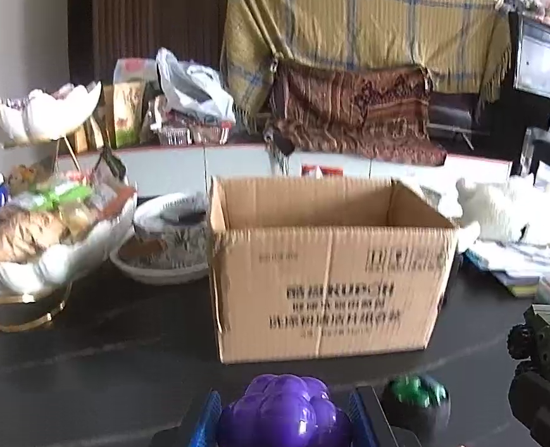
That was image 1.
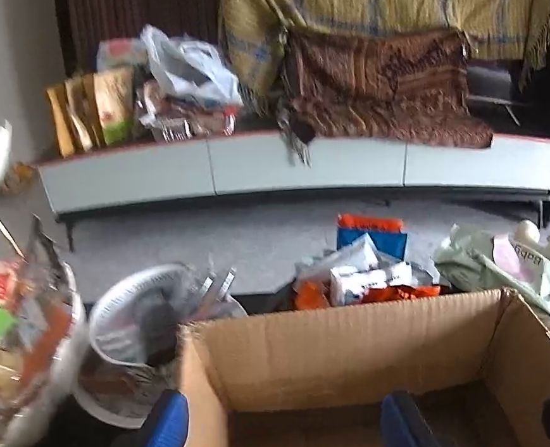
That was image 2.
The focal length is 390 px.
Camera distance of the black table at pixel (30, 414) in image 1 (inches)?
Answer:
11.9 inches.
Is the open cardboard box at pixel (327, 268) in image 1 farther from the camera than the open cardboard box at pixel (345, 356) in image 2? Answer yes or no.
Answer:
Yes.
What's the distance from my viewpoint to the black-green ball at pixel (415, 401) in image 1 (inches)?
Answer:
10.5 inches.
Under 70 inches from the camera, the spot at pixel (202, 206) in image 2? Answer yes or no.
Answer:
Yes.
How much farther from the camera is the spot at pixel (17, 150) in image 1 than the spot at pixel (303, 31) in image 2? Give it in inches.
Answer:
54.7 inches.
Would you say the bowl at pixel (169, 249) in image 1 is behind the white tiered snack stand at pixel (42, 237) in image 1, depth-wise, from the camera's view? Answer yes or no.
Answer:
Yes.
